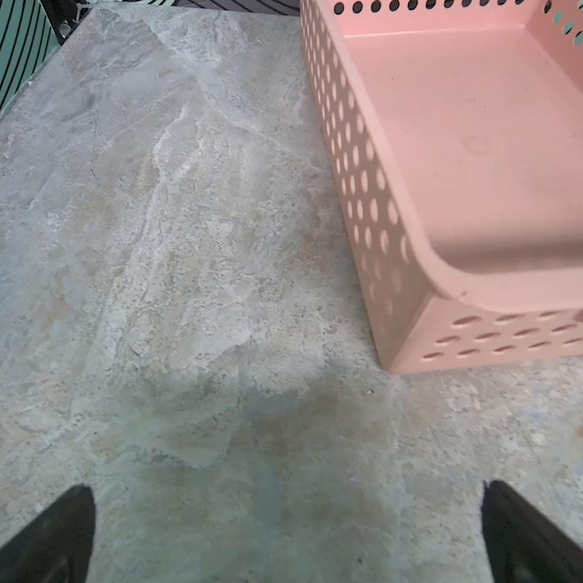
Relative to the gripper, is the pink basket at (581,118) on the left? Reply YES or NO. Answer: NO
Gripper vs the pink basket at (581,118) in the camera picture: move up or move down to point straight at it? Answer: Up
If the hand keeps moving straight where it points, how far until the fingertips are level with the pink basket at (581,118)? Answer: Roughly 214 mm
